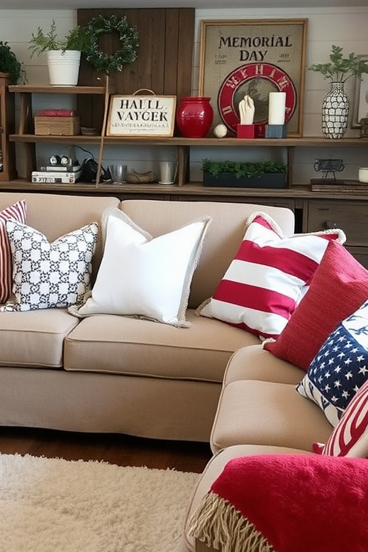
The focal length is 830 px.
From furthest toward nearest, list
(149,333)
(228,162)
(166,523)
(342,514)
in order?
(228,162) > (149,333) > (166,523) > (342,514)

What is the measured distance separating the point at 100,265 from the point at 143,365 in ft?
1.84

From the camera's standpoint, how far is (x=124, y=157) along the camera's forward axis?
5323mm

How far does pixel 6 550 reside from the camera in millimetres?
2463

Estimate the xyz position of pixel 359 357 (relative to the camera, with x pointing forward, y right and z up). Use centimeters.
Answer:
(219, 45, -21)

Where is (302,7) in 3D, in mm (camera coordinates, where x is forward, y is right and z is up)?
(4992, 703, 1600)

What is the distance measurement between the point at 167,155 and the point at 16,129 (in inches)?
38.4

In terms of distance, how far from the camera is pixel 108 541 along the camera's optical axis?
254 cm

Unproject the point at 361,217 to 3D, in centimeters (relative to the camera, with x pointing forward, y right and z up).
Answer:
(453, 95, 31)

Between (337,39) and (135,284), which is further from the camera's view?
(337,39)

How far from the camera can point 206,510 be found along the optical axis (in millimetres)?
1490

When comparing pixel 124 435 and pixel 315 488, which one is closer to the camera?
pixel 315 488

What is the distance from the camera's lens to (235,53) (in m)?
5.09

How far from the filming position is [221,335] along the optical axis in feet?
10.5

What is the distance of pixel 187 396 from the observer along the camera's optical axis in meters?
3.16

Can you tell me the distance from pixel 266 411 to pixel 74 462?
105 cm

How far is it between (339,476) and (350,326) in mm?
928

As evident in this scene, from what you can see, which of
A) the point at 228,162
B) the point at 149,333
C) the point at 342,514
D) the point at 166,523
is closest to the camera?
the point at 342,514

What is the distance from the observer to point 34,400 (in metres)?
3.27

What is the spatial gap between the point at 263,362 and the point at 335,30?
2910 mm

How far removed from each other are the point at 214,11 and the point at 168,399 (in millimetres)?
2827

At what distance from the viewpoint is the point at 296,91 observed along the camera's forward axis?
5.07m

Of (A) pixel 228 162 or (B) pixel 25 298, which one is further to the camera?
(A) pixel 228 162
